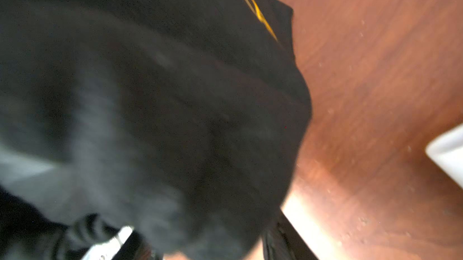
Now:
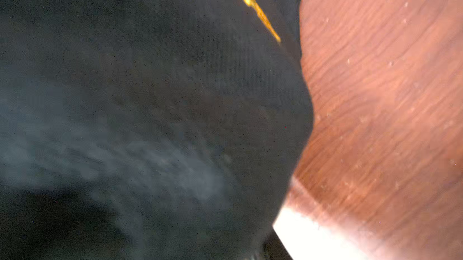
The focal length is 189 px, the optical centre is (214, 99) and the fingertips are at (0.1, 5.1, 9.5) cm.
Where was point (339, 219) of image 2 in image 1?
[310, 190]
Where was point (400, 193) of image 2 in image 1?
[355, 168]
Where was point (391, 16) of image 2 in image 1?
[352, 30]
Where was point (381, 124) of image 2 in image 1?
[342, 114]
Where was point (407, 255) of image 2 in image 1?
[358, 214]
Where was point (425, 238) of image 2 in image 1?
[371, 200]
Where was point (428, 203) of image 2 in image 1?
[374, 174]
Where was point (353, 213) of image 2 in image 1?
[321, 185]
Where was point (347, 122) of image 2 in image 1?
[319, 113]
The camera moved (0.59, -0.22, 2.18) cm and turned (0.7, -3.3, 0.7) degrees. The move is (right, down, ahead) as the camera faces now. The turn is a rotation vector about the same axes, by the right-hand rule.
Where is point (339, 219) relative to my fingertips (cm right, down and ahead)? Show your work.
Same point in image 1: (310, 190)
Lens distortion: small
With the camera's turn undone = (310, 190) rotated by (-0.7, 3.3, -0.7) degrees = (326, 195)
Disparity in y = 195 - 219 = -24 px
Pixels from centre = 195 - 99 = 96 px
Depth = (focal length · move down - pixels from centre · move ahead) / disparity = (189 · (-0.22) - 96 · 2.18) / (-24) = (-41.58 - 209.28) / (-24) = -250.86 / (-24) = 10.5 cm
Right of the camera ≈ 7.0 cm
Down from the camera ≈ 6.2 cm
From the fingertips = (right, down, depth) - fingertips = (7.0, 6.2, 10.5) - (0.1, 5.1, 9.5) = (6.9, 1.1, 1.0) cm
Would closing now pinch that exact spot? no
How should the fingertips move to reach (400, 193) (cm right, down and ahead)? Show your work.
Same point in image 1: (355, 168)
Lens distortion: small
With the camera's turn undone = (355, 168) rotated by (-0.7, 3.3, -0.7) degrees = (374, 172)
Disparity in x = 374 - 400 = -26 px
Pixels from centre = 374 - 214 = 160 px
Depth = (focal length · move right - pixels from centre · move ahead) / disparity = (189 · 0.59 - 160 · 2.18) / (-26) = (111.51 - 348.8) / (-26) = -237.29 / (-26) = 9.1 cm
Right of the camera ≈ 9.0 cm
Down from the camera ≈ 4.2 cm
From the fingertips = (right, down, depth) - fingertips = (9.0, 4.2, 9.1) - (0.1, 5.1, 9.5) = (8.9, -0.9, -0.4) cm
Would closing now pinch that exact spot? no
